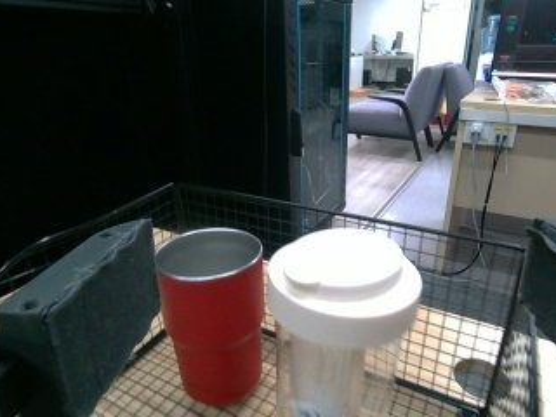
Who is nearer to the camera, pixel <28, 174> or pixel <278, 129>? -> pixel <28, 174>
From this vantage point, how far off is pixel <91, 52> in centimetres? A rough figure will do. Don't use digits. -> one hundred eighteen centimetres
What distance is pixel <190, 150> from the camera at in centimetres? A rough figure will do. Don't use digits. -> one hundred forty-three centimetres
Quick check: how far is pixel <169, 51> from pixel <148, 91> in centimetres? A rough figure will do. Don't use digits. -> sixteen centimetres
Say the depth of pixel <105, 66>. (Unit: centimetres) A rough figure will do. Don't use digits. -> one hundred twenty-two centimetres
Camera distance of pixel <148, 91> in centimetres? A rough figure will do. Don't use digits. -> one hundred thirty-six centimetres
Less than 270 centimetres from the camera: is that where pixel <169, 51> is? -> yes
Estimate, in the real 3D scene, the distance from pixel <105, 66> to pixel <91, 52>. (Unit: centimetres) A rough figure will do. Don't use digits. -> six centimetres
